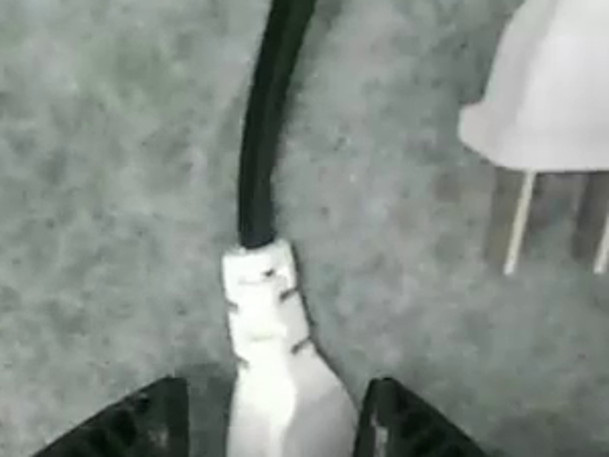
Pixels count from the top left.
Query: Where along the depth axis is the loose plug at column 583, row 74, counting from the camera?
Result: 10.4 cm.
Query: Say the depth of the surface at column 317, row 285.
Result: 12.2 cm.
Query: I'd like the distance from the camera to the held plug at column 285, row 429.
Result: 12.1 cm.
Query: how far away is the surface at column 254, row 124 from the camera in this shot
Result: 11.0 cm.
